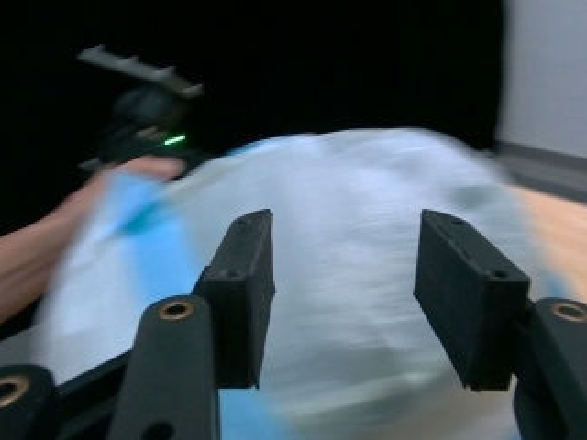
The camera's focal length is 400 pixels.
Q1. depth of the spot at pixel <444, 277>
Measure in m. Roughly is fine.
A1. 0.09

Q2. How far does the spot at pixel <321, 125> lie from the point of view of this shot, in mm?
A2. 1629

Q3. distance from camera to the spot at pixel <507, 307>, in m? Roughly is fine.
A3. 0.07

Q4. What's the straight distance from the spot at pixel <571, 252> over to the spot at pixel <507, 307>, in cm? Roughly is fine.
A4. 44

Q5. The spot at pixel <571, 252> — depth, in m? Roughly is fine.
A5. 0.42

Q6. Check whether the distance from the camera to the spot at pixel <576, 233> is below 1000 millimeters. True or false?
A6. true

